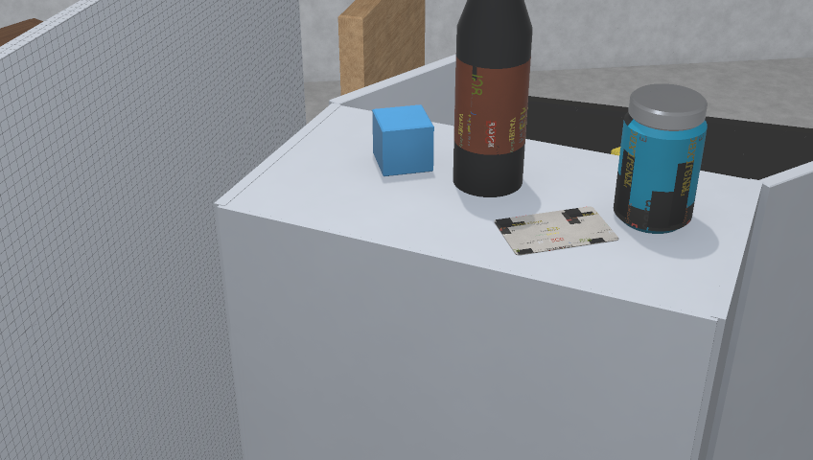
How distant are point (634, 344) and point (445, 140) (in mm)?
293

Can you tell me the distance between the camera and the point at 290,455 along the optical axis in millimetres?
959

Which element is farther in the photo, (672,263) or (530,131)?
(530,131)

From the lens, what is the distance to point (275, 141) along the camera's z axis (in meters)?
1.718

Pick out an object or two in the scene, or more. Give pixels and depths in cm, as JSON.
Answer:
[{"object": "jar", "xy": [661, 158], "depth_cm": 76.3}, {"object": "block", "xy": [403, 140], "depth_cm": 87.0}]

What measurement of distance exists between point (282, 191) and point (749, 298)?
1.426 feet

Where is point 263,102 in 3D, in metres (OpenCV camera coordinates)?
(-0.231, -0.206, 1.643)

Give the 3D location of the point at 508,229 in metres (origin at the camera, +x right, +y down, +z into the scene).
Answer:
(0.081, 0.000, 0.808)

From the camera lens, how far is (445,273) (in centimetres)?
78.0

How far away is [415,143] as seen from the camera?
87.4cm

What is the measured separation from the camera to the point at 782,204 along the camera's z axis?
2.925 ft

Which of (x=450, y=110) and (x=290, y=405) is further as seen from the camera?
(x=450, y=110)

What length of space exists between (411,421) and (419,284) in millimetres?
144

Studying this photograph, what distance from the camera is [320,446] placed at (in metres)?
0.935

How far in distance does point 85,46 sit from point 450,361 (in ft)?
1.946

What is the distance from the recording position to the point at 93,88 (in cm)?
116.6

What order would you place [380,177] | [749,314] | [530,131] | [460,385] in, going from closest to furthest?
1. [460,385]
2. [380,177]
3. [749,314]
4. [530,131]

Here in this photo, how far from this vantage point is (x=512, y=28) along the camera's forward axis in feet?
2.566
